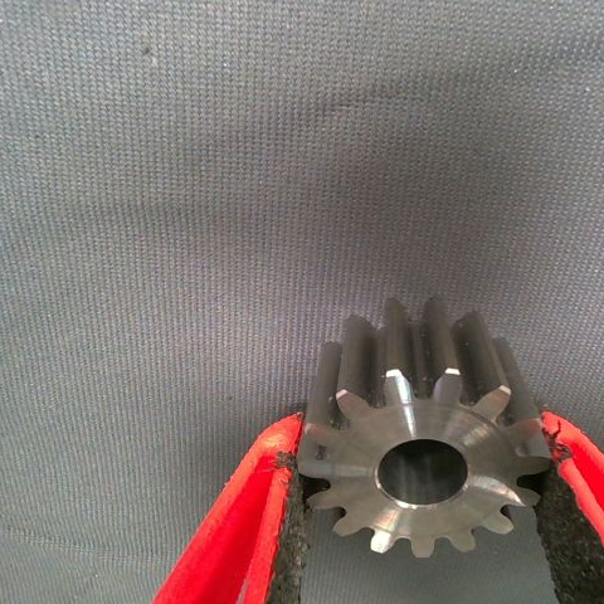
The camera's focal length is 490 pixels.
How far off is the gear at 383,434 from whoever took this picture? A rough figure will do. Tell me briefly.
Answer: About 3 inches.
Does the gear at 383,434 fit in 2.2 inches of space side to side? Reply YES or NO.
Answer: YES
